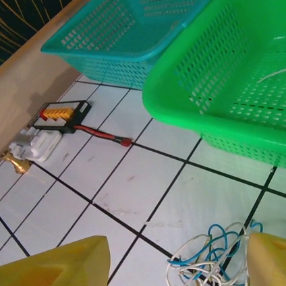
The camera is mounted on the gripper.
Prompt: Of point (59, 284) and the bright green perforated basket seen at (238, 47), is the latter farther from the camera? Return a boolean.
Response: True

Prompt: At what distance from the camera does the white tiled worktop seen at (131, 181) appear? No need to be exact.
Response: 35 centimetres or so.

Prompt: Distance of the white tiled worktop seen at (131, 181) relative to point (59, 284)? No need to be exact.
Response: Estimated: 28 centimetres.

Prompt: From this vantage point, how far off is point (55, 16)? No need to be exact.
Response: 66 centimetres from the camera.

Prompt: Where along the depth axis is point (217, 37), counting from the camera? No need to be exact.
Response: The camera is 32 centimetres from point (217, 37).

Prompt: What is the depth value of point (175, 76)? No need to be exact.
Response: Maybe 29 centimetres.

